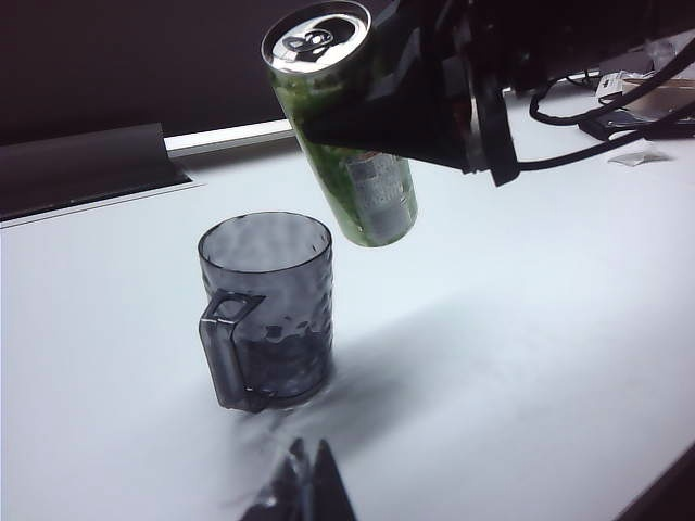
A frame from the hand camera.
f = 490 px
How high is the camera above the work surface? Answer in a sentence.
The lens's height over the work surface is 22.7 centimeters.
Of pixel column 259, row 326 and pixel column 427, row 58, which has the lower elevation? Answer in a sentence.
Of pixel column 259, row 326 and pixel column 427, row 58, pixel column 259, row 326 is lower.
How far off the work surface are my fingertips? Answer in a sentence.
To bring its tips level with the work surface, the hand must descend 14.6 centimeters.
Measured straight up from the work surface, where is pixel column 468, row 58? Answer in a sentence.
Measured up from the work surface, pixel column 468, row 58 is at 19.7 centimeters.
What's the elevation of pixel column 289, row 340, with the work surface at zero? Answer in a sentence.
Relative to the work surface, the height of pixel column 289, row 340 is 5.2 centimeters.
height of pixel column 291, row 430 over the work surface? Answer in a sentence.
Pixel column 291, row 430 is 0.0 centimeters above the work surface.
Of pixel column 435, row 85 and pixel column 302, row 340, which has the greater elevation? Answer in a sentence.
Of pixel column 435, row 85 and pixel column 302, row 340, pixel column 435, row 85 is higher.
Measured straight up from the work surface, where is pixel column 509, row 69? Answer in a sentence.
Measured up from the work surface, pixel column 509, row 69 is at 19.2 centimeters.
